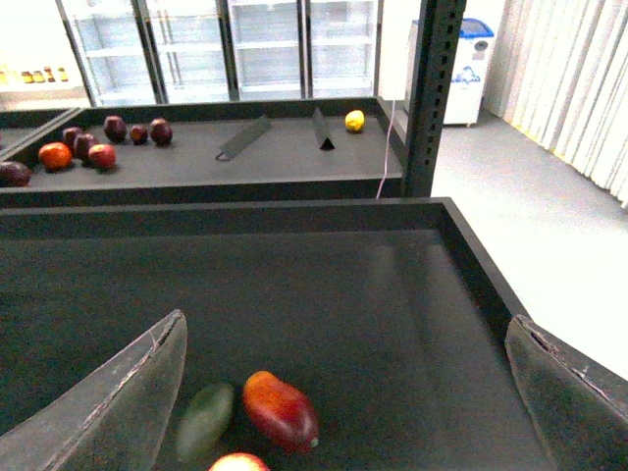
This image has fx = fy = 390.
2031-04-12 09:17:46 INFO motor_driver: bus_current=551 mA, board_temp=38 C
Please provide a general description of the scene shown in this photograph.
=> The photograph shows dark, bin-like surfaces in a bright indoor space, with several rounded items resembling produce on them. Two dark, textured gripper fingers enter from the lower left and lower right. Behind the bins are a black upright post, pale shelving or window-like panels, and a white container with a blue top.
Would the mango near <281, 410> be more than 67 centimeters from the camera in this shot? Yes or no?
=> No
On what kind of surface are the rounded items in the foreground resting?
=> They are resting on a flat, dark surface enclosed by a raised black rim.
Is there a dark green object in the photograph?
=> Yes, there is.
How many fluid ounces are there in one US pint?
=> 16 fluid ounces
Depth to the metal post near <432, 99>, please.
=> 74.4 centimeters.
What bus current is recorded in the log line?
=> 551 mA
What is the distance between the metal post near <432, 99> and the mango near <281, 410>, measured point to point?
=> Somewhere around 61.0 centimeters.
